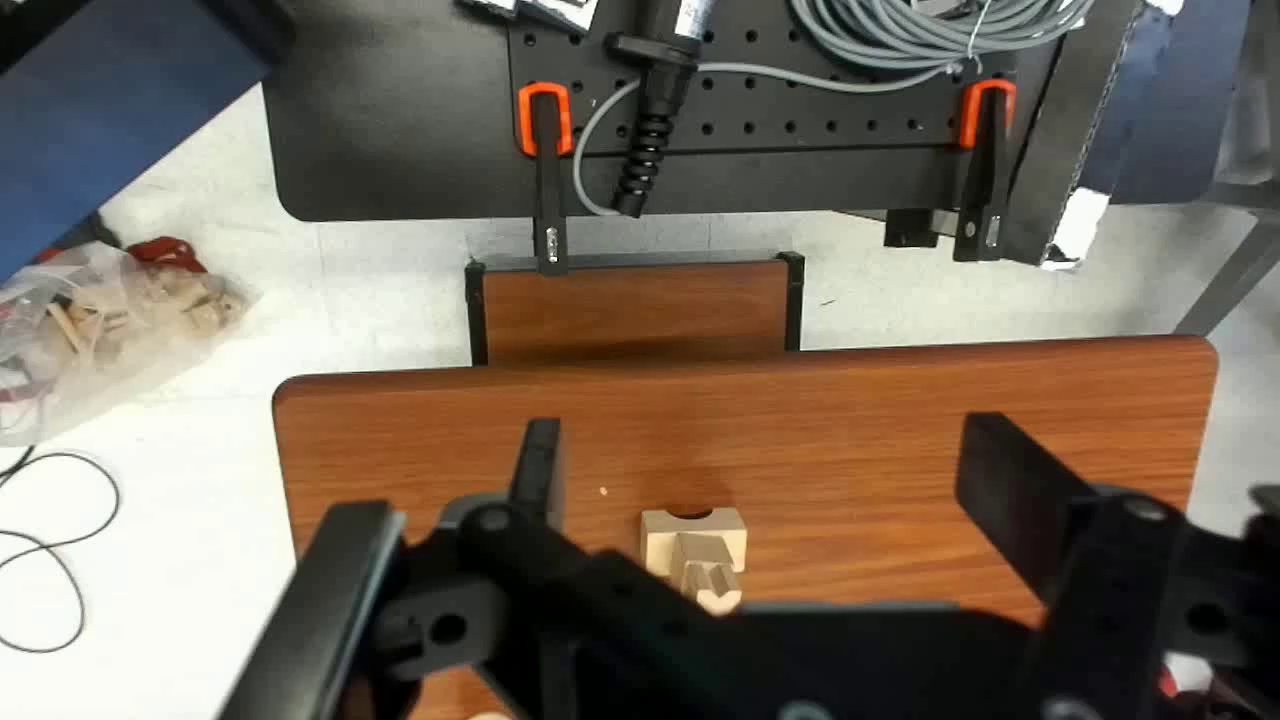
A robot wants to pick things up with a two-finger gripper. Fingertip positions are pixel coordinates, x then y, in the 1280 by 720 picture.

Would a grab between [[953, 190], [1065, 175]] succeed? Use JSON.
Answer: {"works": false, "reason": "blocked"}

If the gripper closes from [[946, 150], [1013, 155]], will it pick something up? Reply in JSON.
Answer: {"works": true}

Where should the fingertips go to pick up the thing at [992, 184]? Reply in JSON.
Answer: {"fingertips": [[946, 171], [1013, 171]]}

